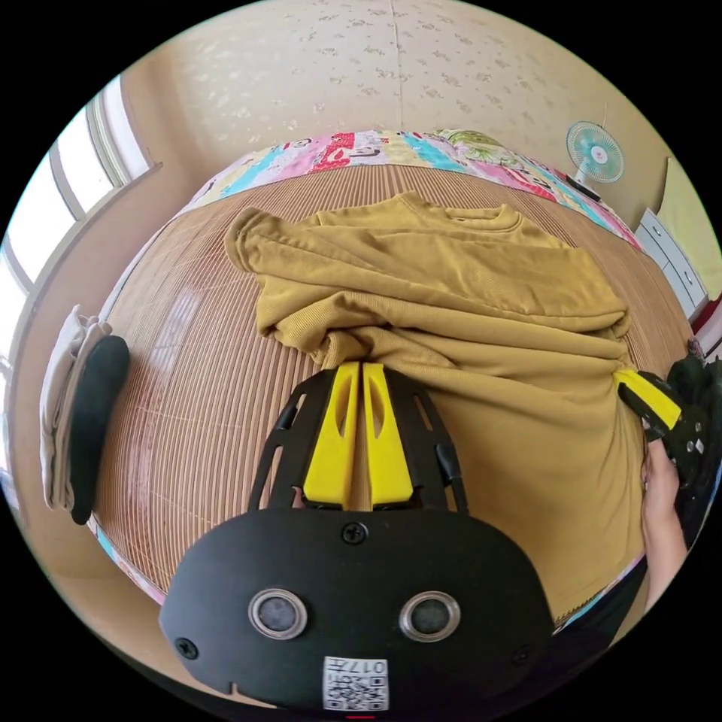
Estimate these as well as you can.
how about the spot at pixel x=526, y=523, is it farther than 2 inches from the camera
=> Yes
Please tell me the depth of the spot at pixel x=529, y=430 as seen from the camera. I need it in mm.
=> 142 millimeters
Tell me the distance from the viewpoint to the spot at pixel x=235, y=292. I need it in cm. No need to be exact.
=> 24 centimeters
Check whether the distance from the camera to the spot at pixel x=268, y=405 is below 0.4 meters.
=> Yes
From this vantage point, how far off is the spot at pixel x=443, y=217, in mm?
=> 251 millimeters
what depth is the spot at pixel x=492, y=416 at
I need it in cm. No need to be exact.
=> 15 centimeters
